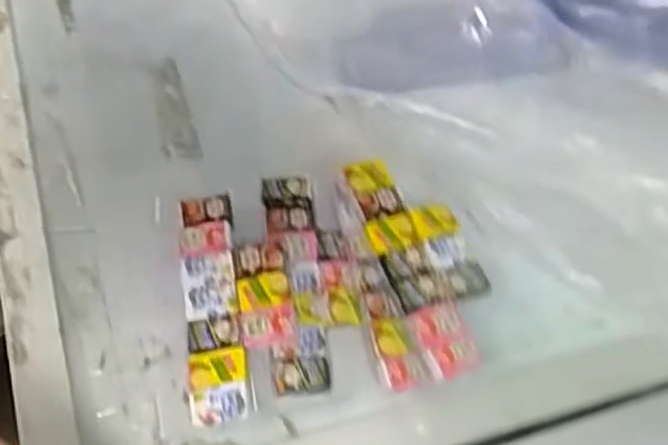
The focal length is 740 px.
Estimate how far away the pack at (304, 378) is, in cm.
34.7
